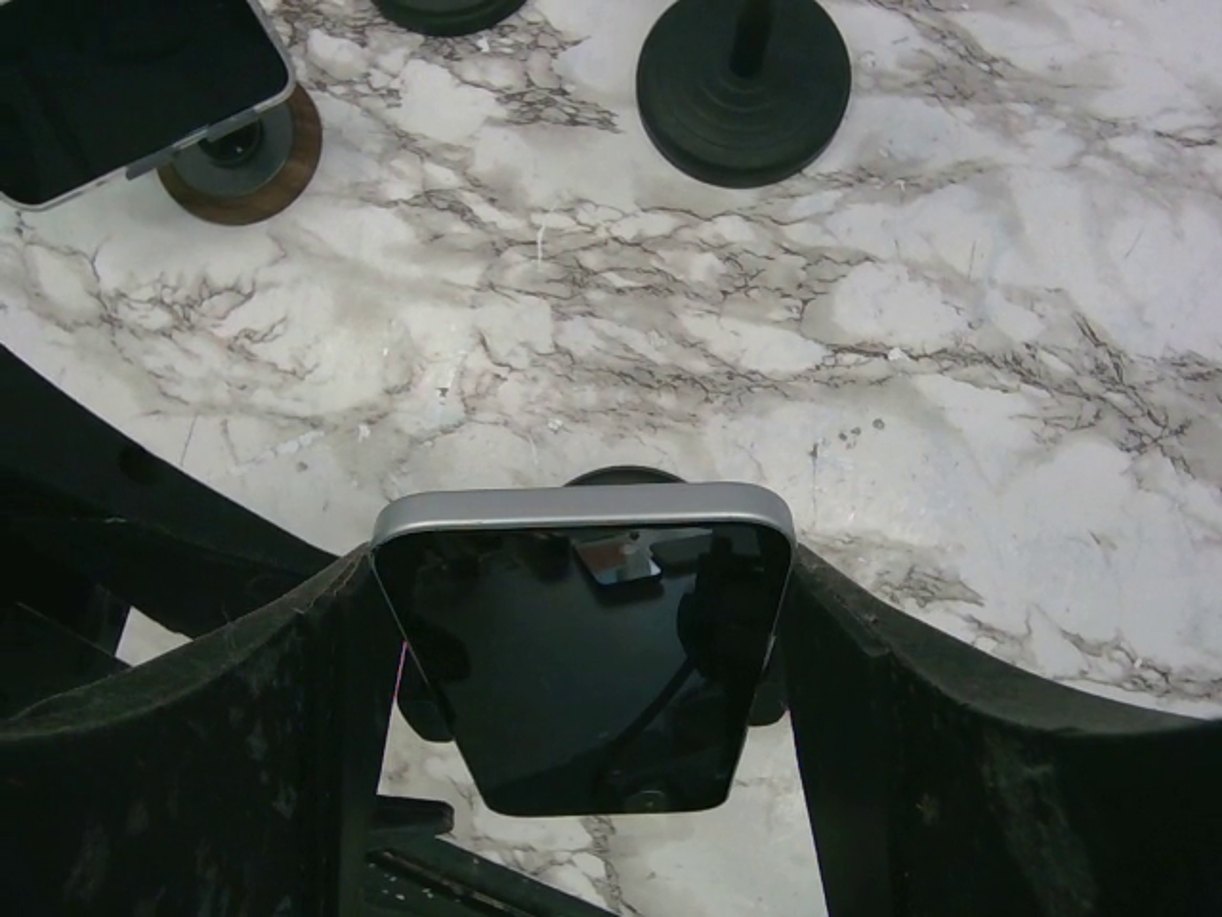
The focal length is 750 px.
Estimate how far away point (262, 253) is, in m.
0.41
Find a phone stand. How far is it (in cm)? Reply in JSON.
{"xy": [745, 81], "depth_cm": 38.0}
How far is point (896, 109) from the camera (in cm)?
39.5
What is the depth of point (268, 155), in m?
0.40
